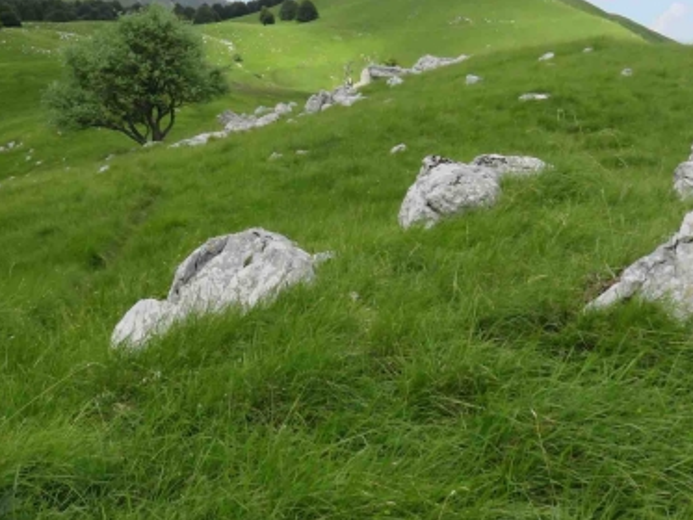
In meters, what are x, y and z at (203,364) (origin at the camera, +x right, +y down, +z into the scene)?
(-1.16, 0.81, 5.66)

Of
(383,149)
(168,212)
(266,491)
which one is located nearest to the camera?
(266,491)

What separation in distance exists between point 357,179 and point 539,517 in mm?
16932

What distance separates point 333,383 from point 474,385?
3.27ft

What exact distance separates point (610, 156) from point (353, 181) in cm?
697

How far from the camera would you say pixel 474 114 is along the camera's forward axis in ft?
87.2

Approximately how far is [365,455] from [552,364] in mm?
1715

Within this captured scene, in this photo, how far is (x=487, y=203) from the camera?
9648 millimetres

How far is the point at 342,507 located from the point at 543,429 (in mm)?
1411

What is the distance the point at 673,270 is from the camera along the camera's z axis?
628 centimetres

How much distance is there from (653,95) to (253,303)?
2604 cm

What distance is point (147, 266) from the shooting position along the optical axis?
14.2 meters

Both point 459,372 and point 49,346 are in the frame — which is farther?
point 49,346

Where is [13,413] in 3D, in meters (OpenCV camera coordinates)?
(-2.38, 1.07, 4.98)

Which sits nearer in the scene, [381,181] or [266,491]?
[266,491]

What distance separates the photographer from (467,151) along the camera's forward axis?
889 inches

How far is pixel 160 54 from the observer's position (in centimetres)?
4227

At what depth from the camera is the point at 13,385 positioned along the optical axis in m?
5.42

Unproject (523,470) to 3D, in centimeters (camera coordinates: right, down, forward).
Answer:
(100, 118, 445)

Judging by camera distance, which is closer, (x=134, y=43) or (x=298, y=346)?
(x=298, y=346)

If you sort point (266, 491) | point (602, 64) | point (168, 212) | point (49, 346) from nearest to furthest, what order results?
point (266, 491)
point (49, 346)
point (168, 212)
point (602, 64)

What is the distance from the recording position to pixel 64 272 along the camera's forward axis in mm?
15053

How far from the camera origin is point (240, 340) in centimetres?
593
